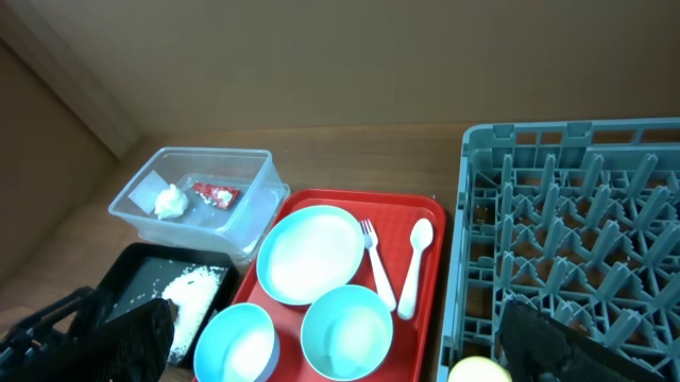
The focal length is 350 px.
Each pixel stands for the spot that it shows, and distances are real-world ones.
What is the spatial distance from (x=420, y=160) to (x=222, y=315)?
43.0 cm

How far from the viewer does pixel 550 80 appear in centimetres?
56.7

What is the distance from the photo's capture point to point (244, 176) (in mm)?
723

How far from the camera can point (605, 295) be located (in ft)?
1.286

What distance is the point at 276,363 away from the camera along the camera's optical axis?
0.455 meters

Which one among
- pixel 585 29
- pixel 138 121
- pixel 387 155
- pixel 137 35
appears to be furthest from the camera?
pixel 138 121

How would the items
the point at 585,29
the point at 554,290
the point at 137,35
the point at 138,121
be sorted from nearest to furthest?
the point at 554,290 < the point at 585,29 < the point at 137,35 < the point at 138,121

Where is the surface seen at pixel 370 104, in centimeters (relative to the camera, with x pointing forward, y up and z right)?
(72.0, 17.9, 7.0)

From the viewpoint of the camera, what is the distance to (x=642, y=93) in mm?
541

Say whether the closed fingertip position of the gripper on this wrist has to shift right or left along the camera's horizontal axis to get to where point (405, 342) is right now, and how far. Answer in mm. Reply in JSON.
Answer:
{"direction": "right", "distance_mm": 89}

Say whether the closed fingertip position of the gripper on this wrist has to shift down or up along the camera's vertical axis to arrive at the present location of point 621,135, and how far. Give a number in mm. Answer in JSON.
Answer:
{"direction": "up", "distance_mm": 111}

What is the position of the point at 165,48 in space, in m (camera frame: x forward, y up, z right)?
(0.766, 0.318, -0.384)

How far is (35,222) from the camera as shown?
839 mm

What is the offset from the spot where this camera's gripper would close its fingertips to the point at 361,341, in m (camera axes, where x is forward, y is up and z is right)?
(0.363, -0.167, 0.034)

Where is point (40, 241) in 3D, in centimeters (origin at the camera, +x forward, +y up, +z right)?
(84.4, -12.7, -73.2)

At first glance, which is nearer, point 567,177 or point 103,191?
point 567,177

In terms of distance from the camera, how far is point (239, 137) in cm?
88.9

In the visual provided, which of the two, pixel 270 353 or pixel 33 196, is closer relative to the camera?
pixel 270 353

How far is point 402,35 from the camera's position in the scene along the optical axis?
1.917 ft

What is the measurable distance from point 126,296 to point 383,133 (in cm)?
59.4

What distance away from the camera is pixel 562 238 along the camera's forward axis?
448mm

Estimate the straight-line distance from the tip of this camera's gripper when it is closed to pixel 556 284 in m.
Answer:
0.407

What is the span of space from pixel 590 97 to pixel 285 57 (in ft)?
1.812

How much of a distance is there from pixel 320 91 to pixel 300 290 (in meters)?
0.416

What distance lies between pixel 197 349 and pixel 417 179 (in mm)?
440

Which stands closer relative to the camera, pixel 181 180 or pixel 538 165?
pixel 538 165

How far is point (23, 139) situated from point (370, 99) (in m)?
0.834
